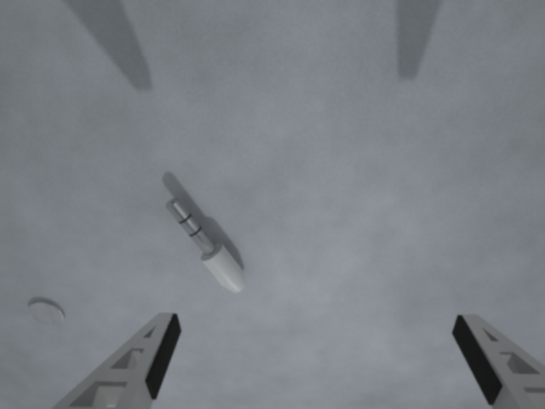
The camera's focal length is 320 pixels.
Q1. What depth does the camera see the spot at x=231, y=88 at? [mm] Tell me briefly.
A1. The camera is 120 millimeters from the spot at x=231, y=88.

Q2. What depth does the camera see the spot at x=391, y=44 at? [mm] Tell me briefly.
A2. The camera is 110 millimeters from the spot at x=391, y=44.

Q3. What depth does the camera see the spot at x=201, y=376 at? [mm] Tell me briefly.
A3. The camera is 206 millimeters from the spot at x=201, y=376.

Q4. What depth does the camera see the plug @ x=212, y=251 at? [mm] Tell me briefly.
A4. The camera is 147 millimeters from the plug @ x=212, y=251.

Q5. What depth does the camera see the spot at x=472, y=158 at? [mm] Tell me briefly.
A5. The camera is 128 millimeters from the spot at x=472, y=158.

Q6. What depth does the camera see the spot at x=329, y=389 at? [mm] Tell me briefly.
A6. The camera is 208 millimeters from the spot at x=329, y=389.

